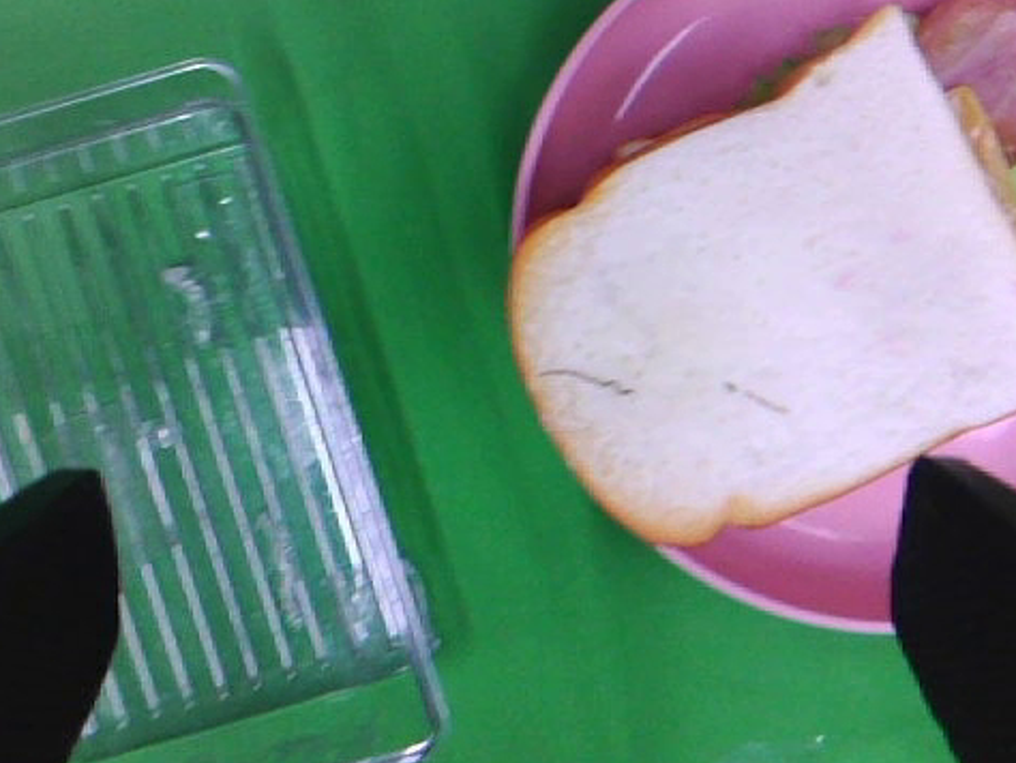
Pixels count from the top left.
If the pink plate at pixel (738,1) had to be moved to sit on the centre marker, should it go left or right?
left

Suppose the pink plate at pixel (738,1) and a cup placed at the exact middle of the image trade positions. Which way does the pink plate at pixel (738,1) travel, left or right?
left

